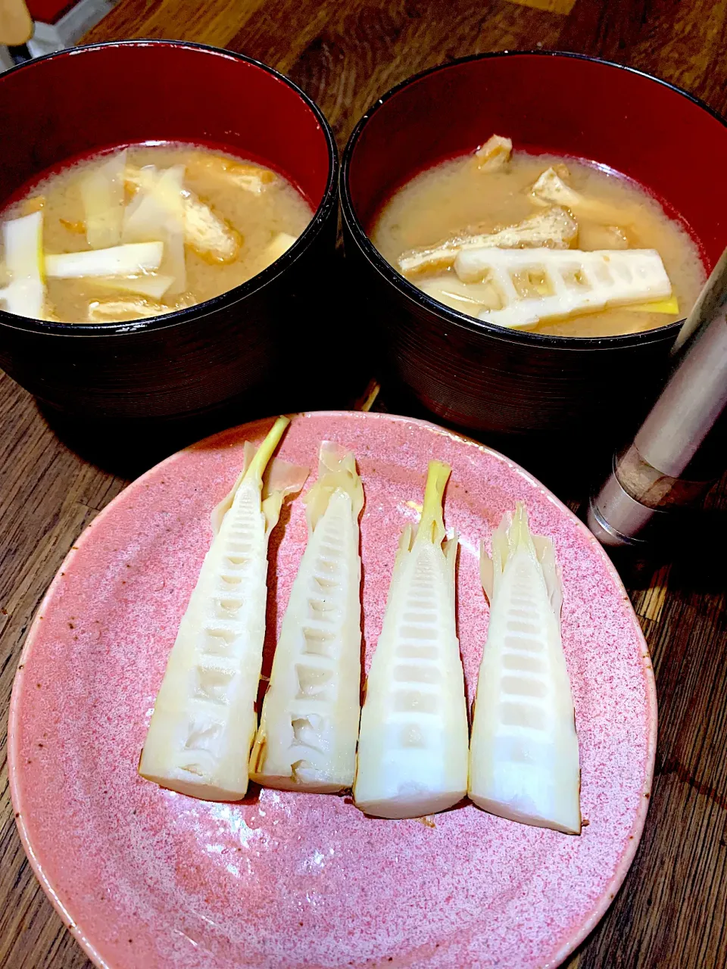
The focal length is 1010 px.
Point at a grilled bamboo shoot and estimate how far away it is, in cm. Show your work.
Location: (220, 644)
Edges: (185, 792), (279, 418)
Size in pixels = sqrt((279 - 185)**2 + (792 - 418)**2) = 386 px
Physical size ~ 10.5 cm
Distance from the camera = focal length * physical size / size in pixels = 1010 * 10.5 / 386 = 27.5 cm
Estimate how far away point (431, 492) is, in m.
0.302
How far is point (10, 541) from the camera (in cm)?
31.4
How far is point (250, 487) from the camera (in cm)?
30.0
